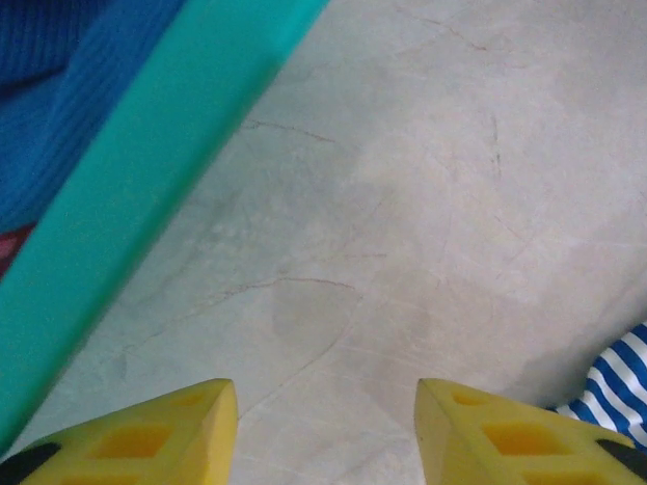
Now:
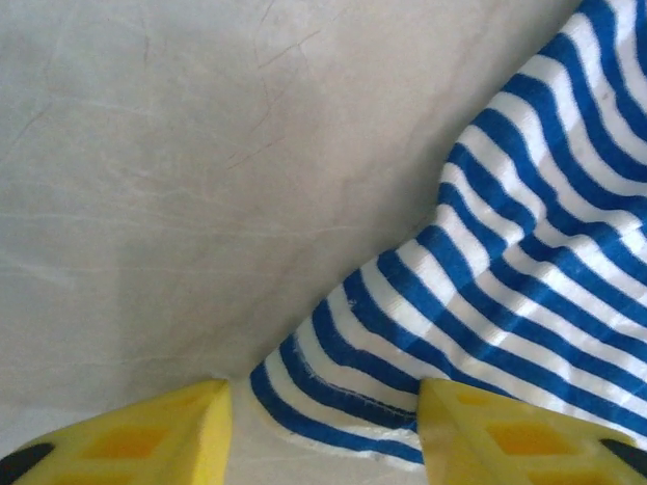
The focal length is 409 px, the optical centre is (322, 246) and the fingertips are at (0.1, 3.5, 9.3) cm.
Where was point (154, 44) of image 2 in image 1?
[442, 283]
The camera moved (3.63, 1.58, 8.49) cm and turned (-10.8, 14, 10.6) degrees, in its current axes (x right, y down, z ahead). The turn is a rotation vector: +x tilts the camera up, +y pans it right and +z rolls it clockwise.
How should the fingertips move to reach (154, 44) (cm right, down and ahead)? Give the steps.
Match in image 1: (442, 283)
Lens distortion: small
Without the rotation = (442, 283) rotated by (10.8, -14, -10.6) degrees = (337, 193)
Shift in x = 337 - 154 = 183 px
Pixels from centre = 337 - 322 = 15 px
Depth = (focal length * move right - pixels from centre * move ahead) / shift = (409 * 3.63 - 15 * 8.49) / 183 = (1484.67 - 127.35) / 183 = 1357.32 / 183 = 7.4 cm
Right of the camera = (x - centre x) * depth / focal length = (154 - 322) * 7.4 / 409 = -3.0 cm
Down from the camera = (y - centre y) * depth / focal length = (44 - 246) * 7.4 / 409 = -3.7 cm
Offset = (right, down, depth) - fingertips = (-3.0, -3.7, 7.4) - (0.1, 3.5, 9.3) = (-3.1, -7.2, -1.9) cm
Between the fingers? no
